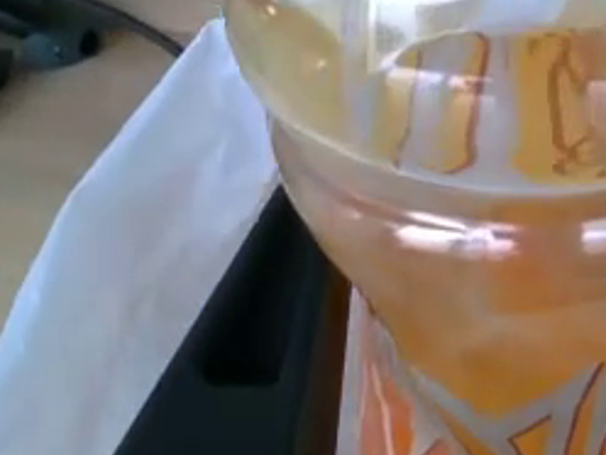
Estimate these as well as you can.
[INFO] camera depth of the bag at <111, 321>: 17.1 centimetres
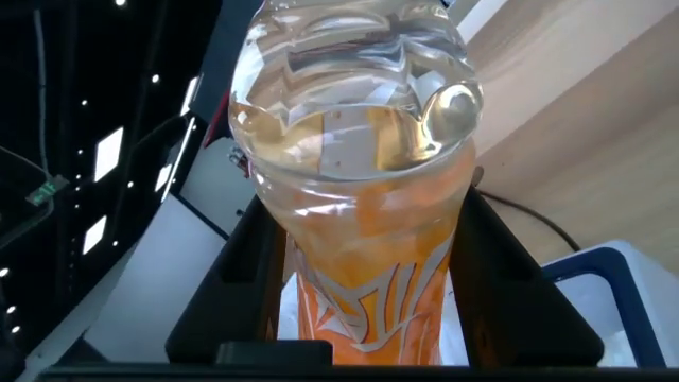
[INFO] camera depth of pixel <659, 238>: 24.9 centimetres
